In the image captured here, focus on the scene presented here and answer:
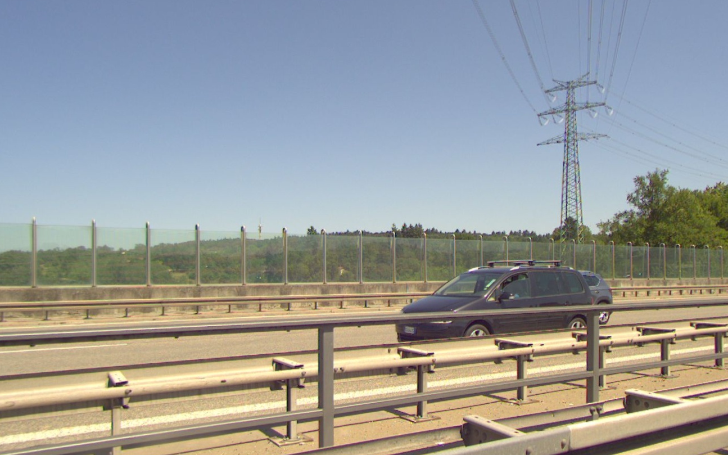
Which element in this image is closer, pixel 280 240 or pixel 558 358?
pixel 558 358

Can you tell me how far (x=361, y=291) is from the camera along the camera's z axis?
25857 mm

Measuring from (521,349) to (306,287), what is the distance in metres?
20.4

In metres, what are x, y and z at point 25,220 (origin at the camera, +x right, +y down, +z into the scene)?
(-12.38, -0.22, 20.10)

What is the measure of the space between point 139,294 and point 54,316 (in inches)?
115

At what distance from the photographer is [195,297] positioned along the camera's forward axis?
21845 millimetres

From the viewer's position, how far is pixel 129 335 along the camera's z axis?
13534 mm

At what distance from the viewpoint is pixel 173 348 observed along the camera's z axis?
10740 mm

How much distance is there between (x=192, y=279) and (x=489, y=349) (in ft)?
64.2

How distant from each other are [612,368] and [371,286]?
797 inches

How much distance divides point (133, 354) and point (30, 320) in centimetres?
1080

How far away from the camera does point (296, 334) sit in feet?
43.4

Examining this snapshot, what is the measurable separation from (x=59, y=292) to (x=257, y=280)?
25.6 feet

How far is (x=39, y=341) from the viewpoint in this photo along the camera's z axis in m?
12.1

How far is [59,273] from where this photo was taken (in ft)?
67.5

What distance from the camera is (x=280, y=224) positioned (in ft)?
84.1

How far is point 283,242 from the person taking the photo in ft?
82.8

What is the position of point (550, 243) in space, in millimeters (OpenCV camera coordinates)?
(11643, 1020, 34786)

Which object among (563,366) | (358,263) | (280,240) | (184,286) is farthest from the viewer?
(358,263)

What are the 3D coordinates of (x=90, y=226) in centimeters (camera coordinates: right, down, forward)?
(-1053, -3, 2121)

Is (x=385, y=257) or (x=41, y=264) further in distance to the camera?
(x=385, y=257)

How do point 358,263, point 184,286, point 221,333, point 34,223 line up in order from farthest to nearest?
point 358,263 → point 184,286 → point 34,223 → point 221,333

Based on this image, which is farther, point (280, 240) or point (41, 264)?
point (280, 240)
